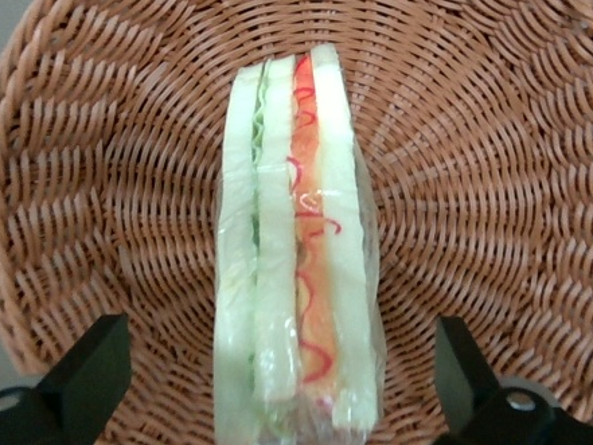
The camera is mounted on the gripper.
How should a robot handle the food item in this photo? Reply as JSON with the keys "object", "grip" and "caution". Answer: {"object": "sandwich", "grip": "gentle, on both sides", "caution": "avoid squashing the soft bread and filling"}
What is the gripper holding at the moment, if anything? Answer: Nothing
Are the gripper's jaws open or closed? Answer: Open
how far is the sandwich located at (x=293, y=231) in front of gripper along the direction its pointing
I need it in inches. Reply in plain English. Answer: Approximately 0.4 inches.
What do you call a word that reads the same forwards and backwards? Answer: A palindrome
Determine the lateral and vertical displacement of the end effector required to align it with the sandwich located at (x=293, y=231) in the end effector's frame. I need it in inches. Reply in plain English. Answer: Go 0.1 inches right and 1.1 inches up.
